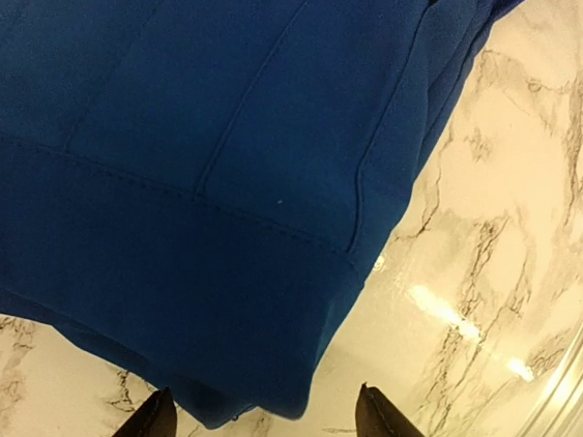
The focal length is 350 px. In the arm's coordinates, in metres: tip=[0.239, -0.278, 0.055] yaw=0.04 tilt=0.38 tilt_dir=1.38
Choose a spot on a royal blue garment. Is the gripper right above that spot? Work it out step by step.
Royal blue garment: pixel (174, 157)
Spot straight below the gripper: (255, 346)
Error right in the image ≈ -0.027 m
Error up in the image ≈ 0.075 m
Image right, in the arm's axes = (cos(yaw), sin(yaw)) = (cos(0.04), sin(0.04)) = (0.999, 0.040)
Image up, in the arm's axes = (-sin(yaw), cos(yaw)) = (-0.040, 0.999)
Move = error right · image right + error up · image up = -0.027 · (0.999, 0.040) + 0.075 · (-0.040, 0.999) = (-0.030, 0.074) m
Target = tip + move = (0.239, -0.278) + (-0.030, 0.074) = (0.209, -0.204) m
Distance to move = √((-0.030)² + 0.074²) = 0.080 m
Lined up (within 0.02 m)? 0.080 ≥ 0.02, so no
